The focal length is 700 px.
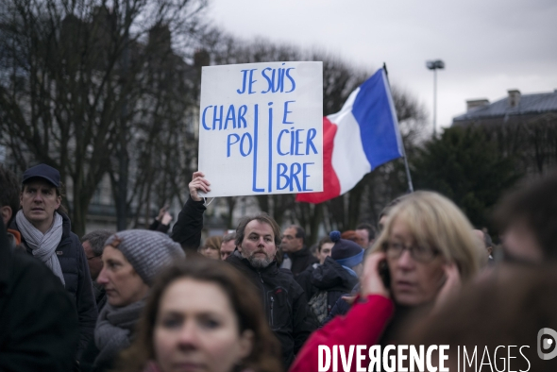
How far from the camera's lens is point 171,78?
68.9 feet

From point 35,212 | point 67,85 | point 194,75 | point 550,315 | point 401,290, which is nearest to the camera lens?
point 550,315

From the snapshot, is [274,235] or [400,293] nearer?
[400,293]

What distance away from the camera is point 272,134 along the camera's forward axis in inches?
214

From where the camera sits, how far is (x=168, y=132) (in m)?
25.0

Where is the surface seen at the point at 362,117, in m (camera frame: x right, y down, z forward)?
(1.12, -0.91, 9.30)

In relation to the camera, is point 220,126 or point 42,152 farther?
point 42,152

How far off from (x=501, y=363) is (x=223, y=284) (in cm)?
105

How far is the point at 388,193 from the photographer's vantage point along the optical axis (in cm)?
3642

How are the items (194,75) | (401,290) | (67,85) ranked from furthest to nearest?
(194,75) > (67,85) > (401,290)

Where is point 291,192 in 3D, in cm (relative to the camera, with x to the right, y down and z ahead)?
(10, 5, 521)

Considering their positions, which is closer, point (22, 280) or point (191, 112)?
point (22, 280)

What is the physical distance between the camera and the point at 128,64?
18285 mm

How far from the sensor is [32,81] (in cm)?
1657

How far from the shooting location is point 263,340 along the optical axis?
233 cm

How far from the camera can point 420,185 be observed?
34669 millimetres

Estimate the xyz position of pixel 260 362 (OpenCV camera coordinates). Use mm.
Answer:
(-60, 576, 2288)

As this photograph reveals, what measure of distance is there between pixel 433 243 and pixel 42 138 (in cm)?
1741

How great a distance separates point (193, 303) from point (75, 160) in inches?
609

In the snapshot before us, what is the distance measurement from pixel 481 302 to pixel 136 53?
1805 centimetres

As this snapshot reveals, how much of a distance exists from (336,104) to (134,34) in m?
17.1

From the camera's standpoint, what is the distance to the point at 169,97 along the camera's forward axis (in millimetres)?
20925

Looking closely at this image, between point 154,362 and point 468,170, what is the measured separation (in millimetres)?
33174
